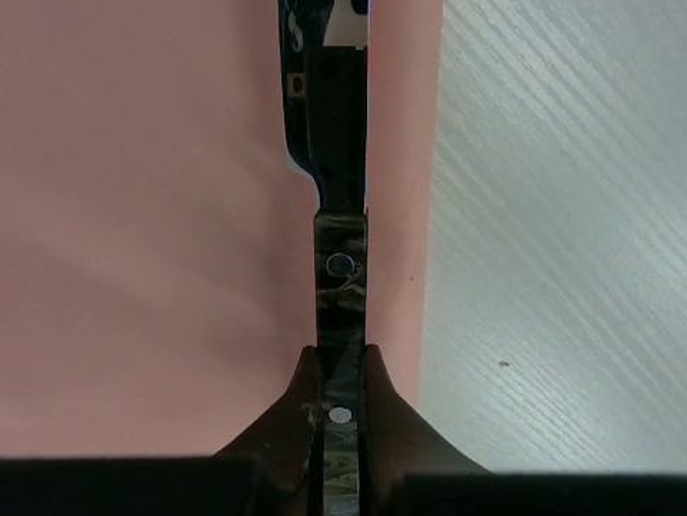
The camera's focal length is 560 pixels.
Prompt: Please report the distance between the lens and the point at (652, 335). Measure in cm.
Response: 17.9 cm

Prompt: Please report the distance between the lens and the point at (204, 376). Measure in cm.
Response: 16.5 cm

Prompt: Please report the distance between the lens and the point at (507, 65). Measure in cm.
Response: 13.3 cm

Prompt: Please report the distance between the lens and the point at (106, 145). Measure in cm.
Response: 13.1 cm

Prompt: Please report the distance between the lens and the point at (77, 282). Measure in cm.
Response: 14.6 cm

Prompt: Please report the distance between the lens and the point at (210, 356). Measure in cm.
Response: 16.2 cm

